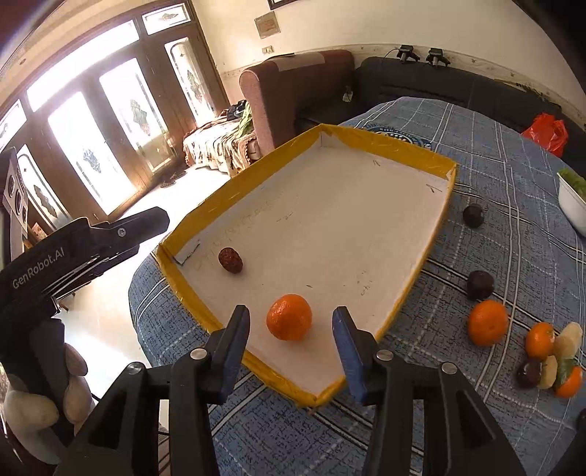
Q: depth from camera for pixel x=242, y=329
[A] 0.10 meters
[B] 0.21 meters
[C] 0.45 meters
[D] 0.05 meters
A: [A] 0.10 meters
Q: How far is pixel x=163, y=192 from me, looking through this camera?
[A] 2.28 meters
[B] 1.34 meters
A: [A] 2.28 meters
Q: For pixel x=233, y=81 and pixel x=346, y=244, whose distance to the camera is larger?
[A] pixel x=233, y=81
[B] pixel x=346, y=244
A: [A] pixel x=233, y=81
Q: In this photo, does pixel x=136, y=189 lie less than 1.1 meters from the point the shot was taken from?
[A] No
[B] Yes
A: [A] No
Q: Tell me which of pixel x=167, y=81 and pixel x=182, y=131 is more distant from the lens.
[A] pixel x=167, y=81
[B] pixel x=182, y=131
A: [B] pixel x=182, y=131
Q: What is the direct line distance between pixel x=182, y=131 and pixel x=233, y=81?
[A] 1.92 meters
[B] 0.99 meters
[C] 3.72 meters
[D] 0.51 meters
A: [B] 0.99 meters
